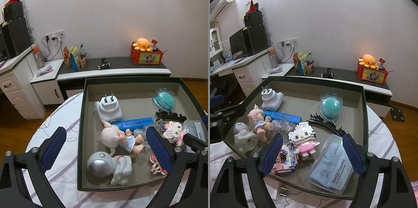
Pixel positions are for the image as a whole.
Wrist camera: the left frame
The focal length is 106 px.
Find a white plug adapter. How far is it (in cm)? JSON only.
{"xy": [109, 109], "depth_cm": 19.9}
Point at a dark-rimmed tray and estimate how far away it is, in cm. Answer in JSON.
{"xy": [82, 123], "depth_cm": 17.7}
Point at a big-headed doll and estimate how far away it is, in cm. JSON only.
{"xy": [119, 139], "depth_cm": 15.3}
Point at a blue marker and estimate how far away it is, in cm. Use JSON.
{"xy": [134, 123], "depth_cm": 20.8}
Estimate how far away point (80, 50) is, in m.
0.883
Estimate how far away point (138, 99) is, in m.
0.275
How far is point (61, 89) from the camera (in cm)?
99.4
